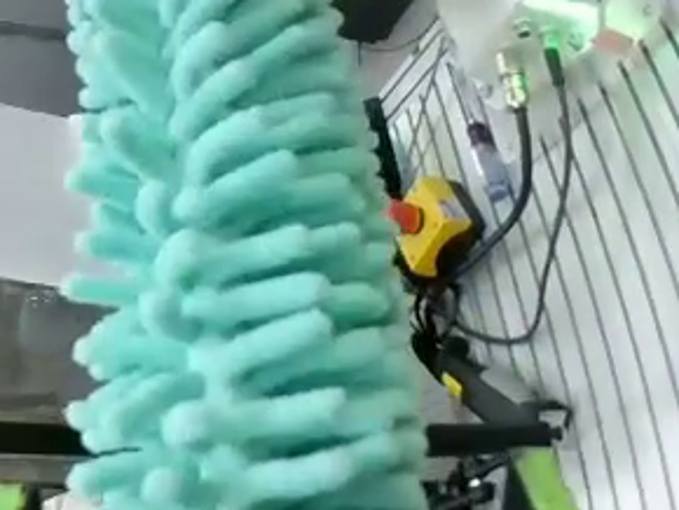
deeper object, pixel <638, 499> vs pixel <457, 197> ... pixel <457, 197>
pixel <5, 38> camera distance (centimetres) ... 324.1
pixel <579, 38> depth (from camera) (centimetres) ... 70.9
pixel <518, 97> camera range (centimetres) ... 73.3
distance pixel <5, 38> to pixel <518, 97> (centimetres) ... 304.0
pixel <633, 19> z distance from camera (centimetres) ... 68.0
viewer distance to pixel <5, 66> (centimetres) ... 318.7
